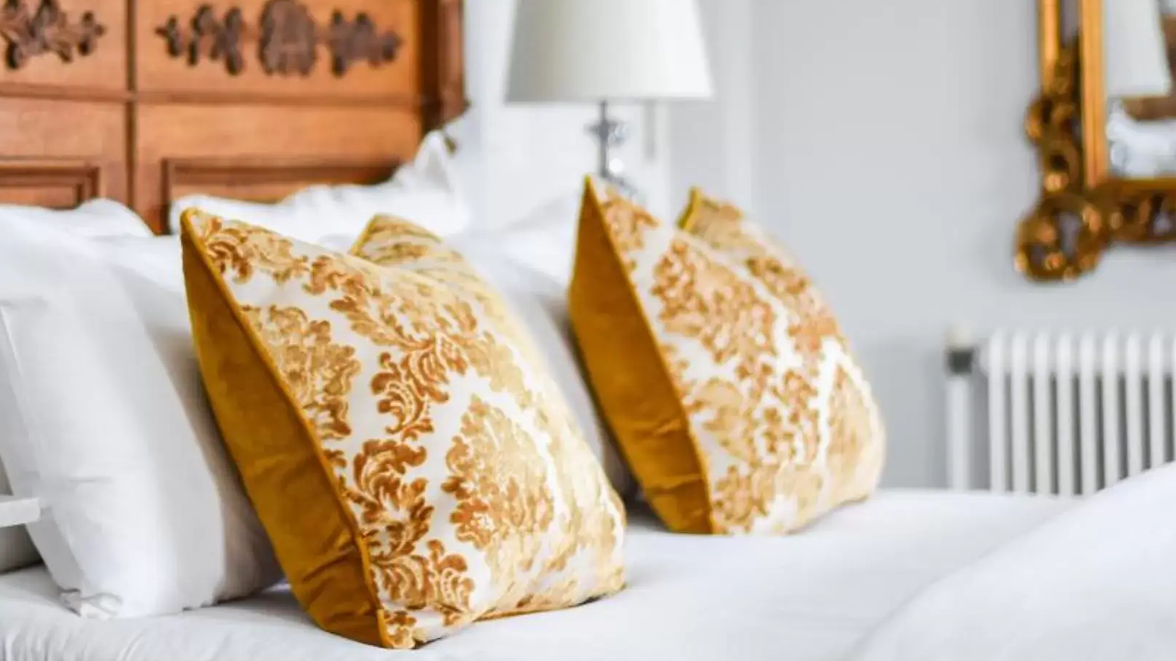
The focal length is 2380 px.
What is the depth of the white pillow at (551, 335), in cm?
288.3
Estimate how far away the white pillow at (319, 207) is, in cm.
314.1
